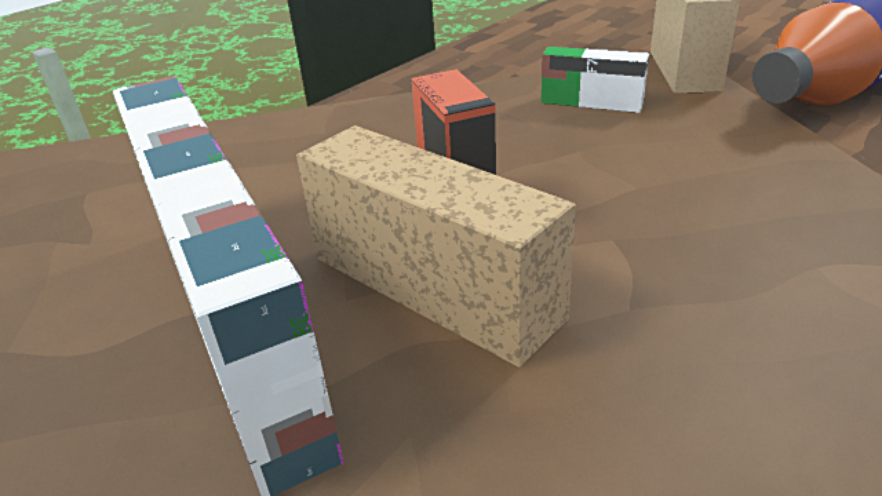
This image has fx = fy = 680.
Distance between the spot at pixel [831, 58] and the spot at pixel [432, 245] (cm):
29 cm
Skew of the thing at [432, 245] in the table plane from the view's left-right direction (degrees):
41 deg
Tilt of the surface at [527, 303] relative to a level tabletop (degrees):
90 deg
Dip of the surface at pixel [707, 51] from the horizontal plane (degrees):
90 deg
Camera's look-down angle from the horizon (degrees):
35 deg
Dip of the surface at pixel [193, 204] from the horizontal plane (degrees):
0 deg
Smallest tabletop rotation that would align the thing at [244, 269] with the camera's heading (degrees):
26 deg
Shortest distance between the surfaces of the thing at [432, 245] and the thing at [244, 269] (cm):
3 cm
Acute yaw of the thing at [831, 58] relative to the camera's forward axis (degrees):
57 deg
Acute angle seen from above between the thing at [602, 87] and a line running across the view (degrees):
22 deg
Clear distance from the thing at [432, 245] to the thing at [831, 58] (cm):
22 cm
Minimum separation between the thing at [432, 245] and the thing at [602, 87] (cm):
18 cm
